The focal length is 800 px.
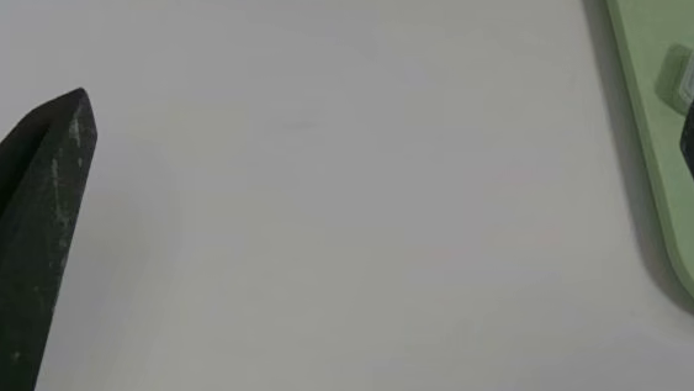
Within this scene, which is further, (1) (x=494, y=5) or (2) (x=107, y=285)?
(1) (x=494, y=5)

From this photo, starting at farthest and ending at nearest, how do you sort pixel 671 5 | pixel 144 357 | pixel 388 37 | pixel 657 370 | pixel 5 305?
pixel 671 5, pixel 388 37, pixel 657 370, pixel 144 357, pixel 5 305

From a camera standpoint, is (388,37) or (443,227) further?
(388,37)

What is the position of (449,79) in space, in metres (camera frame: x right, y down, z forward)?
(0.044, -0.051, 0.344)

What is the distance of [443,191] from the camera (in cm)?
32.4

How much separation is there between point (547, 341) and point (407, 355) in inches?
2.22

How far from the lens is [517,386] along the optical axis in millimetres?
303

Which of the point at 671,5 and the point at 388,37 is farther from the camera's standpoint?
the point at 671,5

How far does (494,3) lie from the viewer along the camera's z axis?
0.364 meters

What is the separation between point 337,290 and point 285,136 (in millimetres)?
65

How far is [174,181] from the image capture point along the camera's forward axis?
0.304 m

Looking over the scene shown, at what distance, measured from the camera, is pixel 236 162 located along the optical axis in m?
0.311

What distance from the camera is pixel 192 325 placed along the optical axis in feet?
0.941

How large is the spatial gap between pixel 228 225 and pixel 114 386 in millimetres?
70

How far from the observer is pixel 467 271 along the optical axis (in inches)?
12.38

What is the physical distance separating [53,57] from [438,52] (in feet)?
0.530

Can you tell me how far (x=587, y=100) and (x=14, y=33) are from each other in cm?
24.5

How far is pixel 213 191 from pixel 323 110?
5.8 cm

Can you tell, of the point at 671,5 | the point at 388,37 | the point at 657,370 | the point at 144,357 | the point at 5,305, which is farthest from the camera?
the point at 671,5

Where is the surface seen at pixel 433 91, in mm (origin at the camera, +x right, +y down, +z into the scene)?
(37, -45, 340)

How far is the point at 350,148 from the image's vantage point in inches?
12.73

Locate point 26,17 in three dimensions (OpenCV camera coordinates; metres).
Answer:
(-0.131, -0.072, 0.315)

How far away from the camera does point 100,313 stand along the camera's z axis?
0.923 ft
